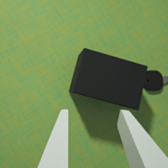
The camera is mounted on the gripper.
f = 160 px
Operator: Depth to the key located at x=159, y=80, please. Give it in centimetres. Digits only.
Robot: 20.1
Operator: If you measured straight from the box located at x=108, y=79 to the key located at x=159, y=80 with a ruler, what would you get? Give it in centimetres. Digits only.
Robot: 7.8
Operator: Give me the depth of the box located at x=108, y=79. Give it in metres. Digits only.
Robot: 0.154
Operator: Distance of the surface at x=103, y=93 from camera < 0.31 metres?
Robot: yes
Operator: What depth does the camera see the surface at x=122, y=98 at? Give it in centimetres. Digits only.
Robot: 15.6
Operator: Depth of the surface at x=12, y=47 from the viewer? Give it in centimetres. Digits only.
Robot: 17.1
